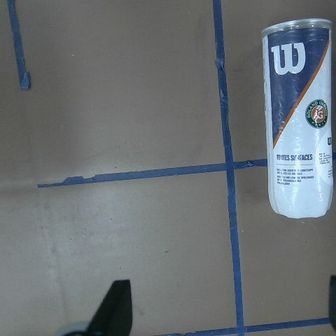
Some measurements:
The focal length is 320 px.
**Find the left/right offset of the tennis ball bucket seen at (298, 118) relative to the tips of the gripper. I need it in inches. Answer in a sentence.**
The left/right gap between the gripper fingers and the tennis ball bucket seen at (298, 118) measures 3.5 in right.

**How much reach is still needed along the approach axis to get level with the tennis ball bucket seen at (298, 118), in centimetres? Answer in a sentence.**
The remaining forward travel before the fingers are even with the tennis ball bucket seen at (298, 118) is 19.7 cm.

